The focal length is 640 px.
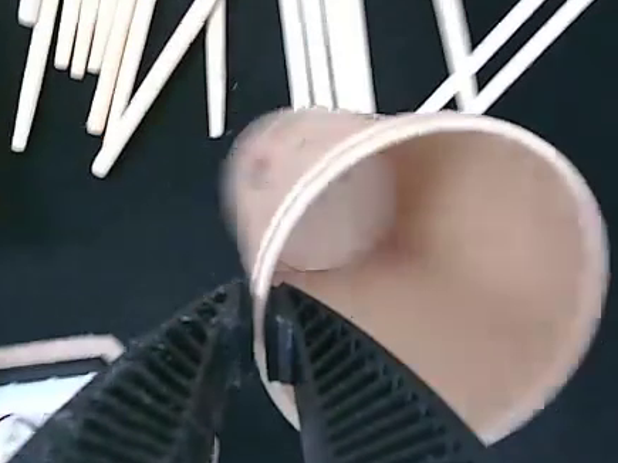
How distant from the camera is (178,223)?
236mm

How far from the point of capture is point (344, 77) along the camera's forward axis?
0.220 metres

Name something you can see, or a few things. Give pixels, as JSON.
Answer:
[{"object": "held brown paper cup", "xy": [448, 256]}]

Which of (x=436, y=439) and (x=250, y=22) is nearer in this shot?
(x=436, y=439)

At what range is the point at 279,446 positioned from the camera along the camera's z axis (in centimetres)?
27.0

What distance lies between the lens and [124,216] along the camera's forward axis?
0.767ft

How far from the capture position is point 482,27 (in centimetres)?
21.9

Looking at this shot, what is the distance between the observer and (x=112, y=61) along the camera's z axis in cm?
21.3

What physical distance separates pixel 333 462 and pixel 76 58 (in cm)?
17.1

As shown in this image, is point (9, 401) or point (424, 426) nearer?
point (424, 426)

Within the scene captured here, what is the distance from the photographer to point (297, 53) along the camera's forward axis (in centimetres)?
21.6

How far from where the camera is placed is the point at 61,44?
21.1cm

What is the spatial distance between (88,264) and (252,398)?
84 millimetres

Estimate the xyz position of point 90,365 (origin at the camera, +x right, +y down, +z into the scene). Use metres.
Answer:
(-0.086, 0.053, 0.255)

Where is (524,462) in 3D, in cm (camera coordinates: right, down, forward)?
(9.2, 9.8, 27.9)

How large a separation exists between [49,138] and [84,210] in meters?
0.028

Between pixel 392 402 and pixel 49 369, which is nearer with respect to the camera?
pixel 392 402

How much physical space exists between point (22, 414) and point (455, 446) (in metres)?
0.196
